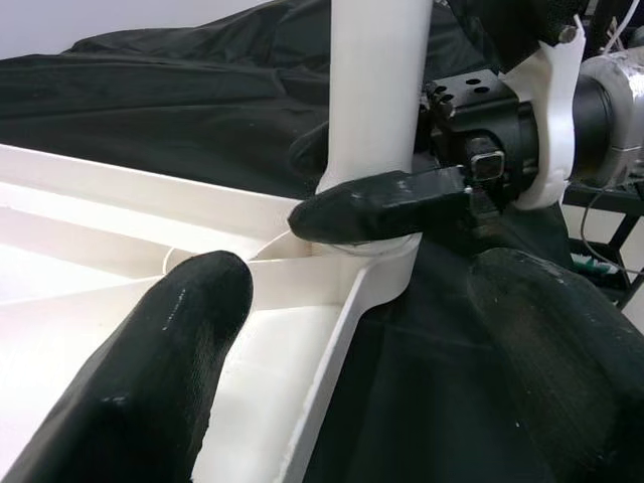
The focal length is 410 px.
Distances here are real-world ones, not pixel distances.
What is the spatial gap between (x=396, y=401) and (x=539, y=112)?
0.133 metres

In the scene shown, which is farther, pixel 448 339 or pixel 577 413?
pixel 448 339

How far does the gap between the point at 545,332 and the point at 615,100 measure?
14.8cm

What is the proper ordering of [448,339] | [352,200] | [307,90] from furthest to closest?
[307,90], [448,339], [352,200]

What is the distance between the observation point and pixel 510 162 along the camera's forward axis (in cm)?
16.3

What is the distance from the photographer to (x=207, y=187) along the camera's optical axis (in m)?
0.222

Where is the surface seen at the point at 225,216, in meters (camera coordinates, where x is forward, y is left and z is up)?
(0.231, 0.057, 0.014)

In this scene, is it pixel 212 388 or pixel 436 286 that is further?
pixel 436 286

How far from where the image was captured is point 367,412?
17.4cm

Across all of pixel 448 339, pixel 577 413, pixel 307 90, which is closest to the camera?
pixel 577 413

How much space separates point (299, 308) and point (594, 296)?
0.150m

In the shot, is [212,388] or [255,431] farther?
[255,431]

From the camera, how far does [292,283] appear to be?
198mm

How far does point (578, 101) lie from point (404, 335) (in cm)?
13.0

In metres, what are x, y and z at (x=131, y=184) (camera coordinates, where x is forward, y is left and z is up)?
(0.239, 0.115, 0.033)

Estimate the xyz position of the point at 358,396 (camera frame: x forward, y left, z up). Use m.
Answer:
(0.180, -0.014, -0.069)

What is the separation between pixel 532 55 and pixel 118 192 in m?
0.228

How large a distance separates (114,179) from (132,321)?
206mm

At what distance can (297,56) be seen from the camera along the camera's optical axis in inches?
21.94

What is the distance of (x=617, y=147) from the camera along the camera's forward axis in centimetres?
17.4

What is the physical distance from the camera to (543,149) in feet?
0.534

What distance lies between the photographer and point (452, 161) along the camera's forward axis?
0.171 m

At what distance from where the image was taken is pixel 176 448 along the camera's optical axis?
61 millimetres
